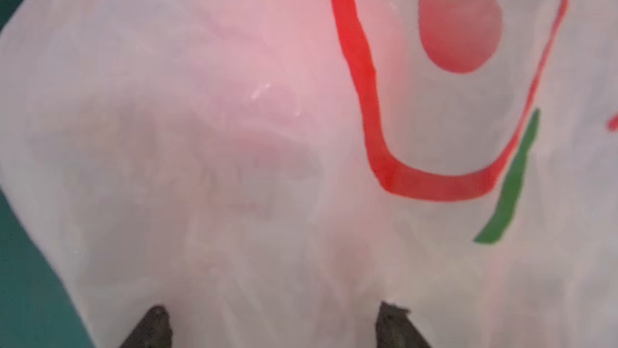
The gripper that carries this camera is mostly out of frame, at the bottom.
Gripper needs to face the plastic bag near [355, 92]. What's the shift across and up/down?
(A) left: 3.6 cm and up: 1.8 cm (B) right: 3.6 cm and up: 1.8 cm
B
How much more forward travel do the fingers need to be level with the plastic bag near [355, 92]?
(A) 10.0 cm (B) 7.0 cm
A
